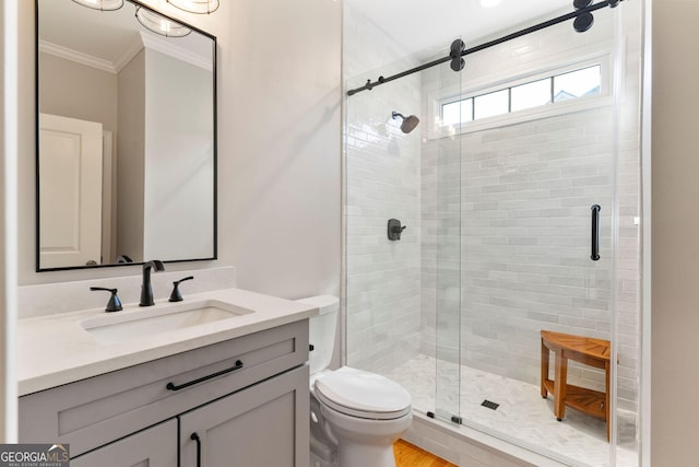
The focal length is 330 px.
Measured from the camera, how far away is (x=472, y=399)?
214cm

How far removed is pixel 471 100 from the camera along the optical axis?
8.73 ft

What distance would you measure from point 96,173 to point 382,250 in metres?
1.78

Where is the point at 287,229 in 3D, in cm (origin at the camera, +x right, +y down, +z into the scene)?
(-34, -2, 181)

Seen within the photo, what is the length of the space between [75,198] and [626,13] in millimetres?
2799

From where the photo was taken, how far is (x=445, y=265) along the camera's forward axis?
7.31 feet

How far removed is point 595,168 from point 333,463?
2276mm

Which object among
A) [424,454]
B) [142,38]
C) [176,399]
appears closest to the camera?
[176,399]

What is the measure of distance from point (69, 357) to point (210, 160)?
95 cm

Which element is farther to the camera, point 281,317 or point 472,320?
point 472,320

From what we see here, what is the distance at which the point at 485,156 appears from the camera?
257 centimetres

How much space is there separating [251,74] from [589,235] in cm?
220

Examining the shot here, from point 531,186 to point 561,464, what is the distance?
5.47 ft

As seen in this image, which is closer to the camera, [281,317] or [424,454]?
[281,317]

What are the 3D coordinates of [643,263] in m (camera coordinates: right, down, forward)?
(0.36, 0.04, 0.40)

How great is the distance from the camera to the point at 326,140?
2.07m

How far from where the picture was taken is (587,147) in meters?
2.15

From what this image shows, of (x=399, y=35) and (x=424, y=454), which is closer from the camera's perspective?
(x=424, y=454)

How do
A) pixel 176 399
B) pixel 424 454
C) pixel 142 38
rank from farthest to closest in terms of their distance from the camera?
pixel 424 454
pixel 142 38
pixel 176 399

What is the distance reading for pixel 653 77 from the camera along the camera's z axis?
37 centimetres

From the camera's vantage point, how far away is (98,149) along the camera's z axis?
3.85 ft

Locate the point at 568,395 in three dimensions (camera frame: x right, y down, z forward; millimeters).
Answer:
(1321, 975, 2002)

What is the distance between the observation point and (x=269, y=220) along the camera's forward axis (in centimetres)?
171
